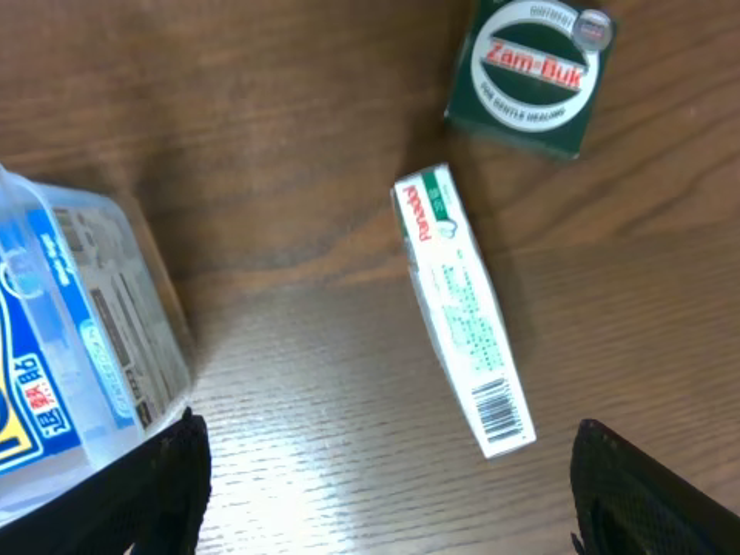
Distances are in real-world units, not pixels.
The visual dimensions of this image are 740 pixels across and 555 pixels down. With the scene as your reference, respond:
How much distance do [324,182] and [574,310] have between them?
14.1cm

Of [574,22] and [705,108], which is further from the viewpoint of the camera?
[705,108]

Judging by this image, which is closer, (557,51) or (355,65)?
(557,51)

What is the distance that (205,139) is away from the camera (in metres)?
0.242

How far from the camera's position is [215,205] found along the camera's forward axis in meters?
0.246

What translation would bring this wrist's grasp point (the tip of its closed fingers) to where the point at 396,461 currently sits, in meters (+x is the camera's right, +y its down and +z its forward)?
(0.011, 0.061, 0.165)

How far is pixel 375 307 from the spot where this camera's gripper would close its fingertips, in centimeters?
15.8

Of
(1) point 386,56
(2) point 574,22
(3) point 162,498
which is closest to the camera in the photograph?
(3) point 162,498

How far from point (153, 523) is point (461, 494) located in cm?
21.7

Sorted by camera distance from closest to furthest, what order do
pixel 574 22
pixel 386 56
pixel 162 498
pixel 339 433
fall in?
pixel 162 498, pixel 574 22, pixel 386 56, pixel 339 433

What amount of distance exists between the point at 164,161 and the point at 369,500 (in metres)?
0.200

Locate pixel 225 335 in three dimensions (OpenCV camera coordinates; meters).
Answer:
(-0.072, 0.029, 0.252)

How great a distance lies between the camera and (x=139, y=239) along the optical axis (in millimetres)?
247

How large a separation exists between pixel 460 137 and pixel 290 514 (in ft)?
0.692

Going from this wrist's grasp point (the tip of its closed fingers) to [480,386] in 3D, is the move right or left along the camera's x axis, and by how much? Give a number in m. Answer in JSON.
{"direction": "right", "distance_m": 0.041}

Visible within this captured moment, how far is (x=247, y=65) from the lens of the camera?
0.781 feet

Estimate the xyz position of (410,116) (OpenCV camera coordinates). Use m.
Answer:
(0.020, -0.078, 0.241)

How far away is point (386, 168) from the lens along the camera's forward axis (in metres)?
0.244

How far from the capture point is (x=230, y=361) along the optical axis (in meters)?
0.254

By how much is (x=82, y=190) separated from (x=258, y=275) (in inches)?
3.30

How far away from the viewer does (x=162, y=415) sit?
20.6 cm

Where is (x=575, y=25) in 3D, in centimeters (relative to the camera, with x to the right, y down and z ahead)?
(8.9, -10.9, 21.0)

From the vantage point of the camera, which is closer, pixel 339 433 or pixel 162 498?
pixel 162 498

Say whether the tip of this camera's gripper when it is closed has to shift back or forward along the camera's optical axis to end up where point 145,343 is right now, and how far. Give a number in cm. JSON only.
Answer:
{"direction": "forward", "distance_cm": 11.7}

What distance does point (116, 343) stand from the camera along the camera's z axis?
0.190 metres

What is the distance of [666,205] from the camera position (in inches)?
9.66

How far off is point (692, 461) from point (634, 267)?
112 mm
